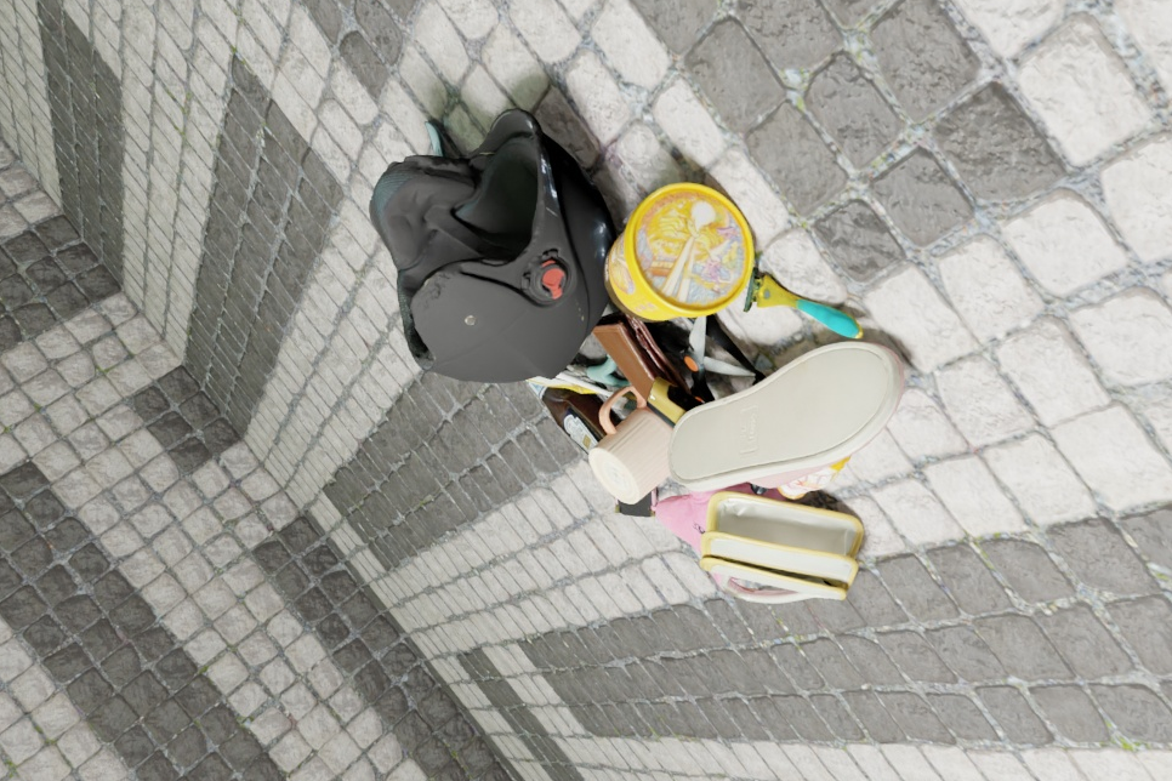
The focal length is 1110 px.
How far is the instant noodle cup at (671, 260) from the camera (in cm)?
101.8
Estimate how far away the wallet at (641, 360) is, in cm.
118.3
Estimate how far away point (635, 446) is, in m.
1.215
